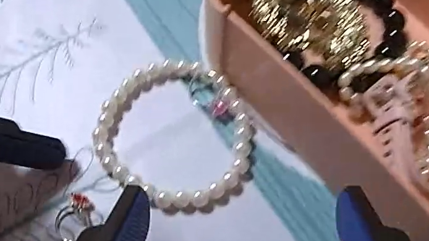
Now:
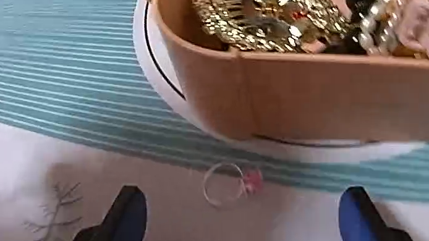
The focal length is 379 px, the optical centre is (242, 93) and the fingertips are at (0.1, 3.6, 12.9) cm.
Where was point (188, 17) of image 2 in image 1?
out of view
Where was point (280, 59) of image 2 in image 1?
[254, 41]
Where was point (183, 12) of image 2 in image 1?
out of view
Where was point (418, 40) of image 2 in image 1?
[378, 107]
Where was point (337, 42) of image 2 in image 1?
[334, 67]
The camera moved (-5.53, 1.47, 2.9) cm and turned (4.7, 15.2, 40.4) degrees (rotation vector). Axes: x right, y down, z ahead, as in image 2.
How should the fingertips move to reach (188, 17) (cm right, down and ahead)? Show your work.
Match in image 1: out of view, so can't triangulate
Estimated depth ≈ 15.3 cm
Right of the camera = (x − centre x) × depth ÷ focal length = (188 − 242) × 15.3 ÷ 379 = -2.2 cm
Down from the camera = (y − centre y) × depth ÷ focal length = (17 − 93) × 15.3 ÷ 379 = -3.1 cm
From the fingertips = (right, down, depth) − fingertips = (-2.2, -3.1, 15.3) − (0.1, 3.6, 12.9) = (-2.3, -6.7, 2.4) cm
Between the fingers? no
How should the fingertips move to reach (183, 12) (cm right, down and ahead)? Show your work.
Match in image 1: out of view, so can't triangulate
Estimated depth ≈ 15.1 cm
Right of the camera = (x − centre x) × depth ÷ focal length = (183 − 242) × 15.1 ÷ 379 = -2.4 cm
Down from the camera = (y − centre y) × depth ÷ focal length = (12 − 93) × 15.1 ÷ 379 = -3.2 cm
From the fingertips = (right, down, depth) − fingertips = (-2.4, -3.2, 15.1) − (0.1, 3.6, 12.9) = (-2.5, -6.8, 2.2) cm
Between the fingers? no
